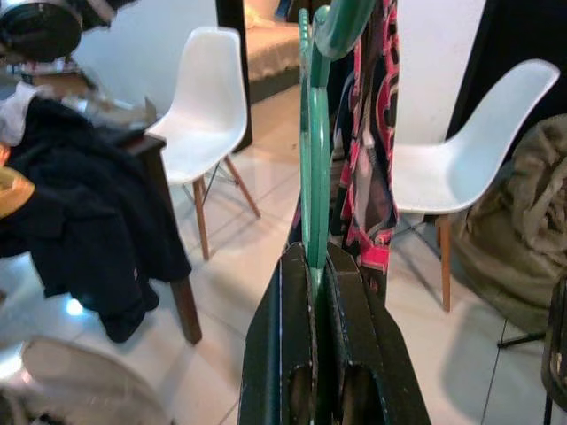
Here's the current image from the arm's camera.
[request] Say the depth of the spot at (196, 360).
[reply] approx. 1.025 m
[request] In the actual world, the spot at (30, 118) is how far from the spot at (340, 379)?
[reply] approx. 0.690 m
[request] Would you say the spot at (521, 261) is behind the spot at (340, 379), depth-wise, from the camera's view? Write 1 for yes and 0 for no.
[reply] 1
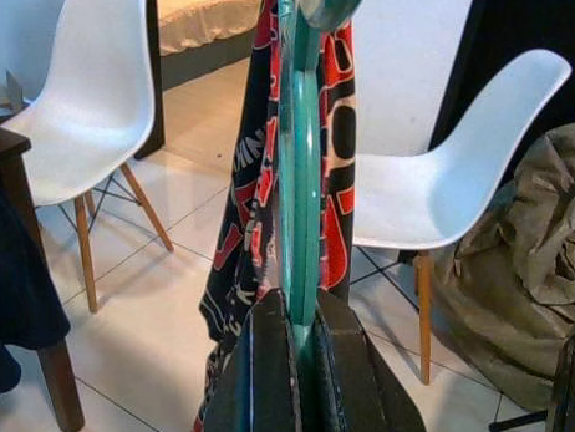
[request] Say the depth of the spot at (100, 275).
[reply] approx. 1.387 m
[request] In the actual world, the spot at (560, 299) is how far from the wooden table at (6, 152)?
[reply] approx. 1.040 m
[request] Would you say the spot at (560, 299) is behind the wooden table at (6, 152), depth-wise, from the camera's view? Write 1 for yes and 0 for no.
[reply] 1
